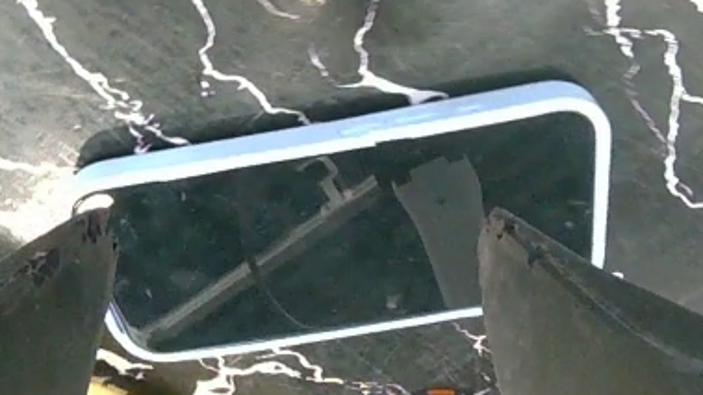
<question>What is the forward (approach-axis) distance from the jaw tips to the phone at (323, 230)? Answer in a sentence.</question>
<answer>The axial distance from the jaws to the phone at (323, 230) is 34 millimeters.</answer>
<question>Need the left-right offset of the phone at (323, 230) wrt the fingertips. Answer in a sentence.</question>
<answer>Measured left/right from the fingertips, the phone at (323, 230) sits 8 millimeters right.</answer>
